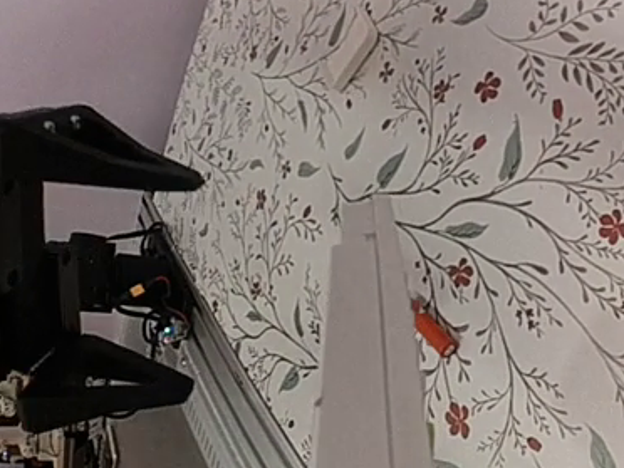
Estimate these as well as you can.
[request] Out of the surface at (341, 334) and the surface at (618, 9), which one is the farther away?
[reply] surface at (618, 9)
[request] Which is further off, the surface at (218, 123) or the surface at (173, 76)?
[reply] surface at (173, 76)
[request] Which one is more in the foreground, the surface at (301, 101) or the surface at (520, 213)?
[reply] surface at (520, 213)
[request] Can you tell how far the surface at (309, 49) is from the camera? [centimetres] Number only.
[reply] 45.1
